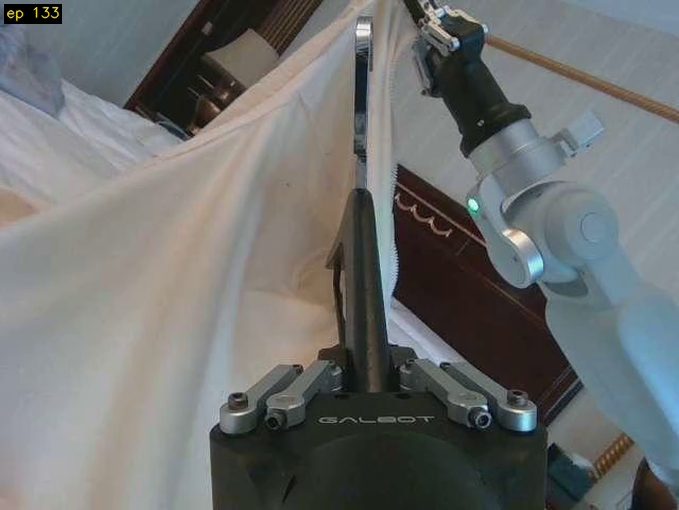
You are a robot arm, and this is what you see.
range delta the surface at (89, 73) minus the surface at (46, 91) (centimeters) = 221
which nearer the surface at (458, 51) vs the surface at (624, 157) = surface at (458, 51)
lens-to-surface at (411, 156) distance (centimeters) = 214
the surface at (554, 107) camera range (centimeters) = 189
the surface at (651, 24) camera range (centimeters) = 180
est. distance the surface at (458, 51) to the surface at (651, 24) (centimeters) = 207
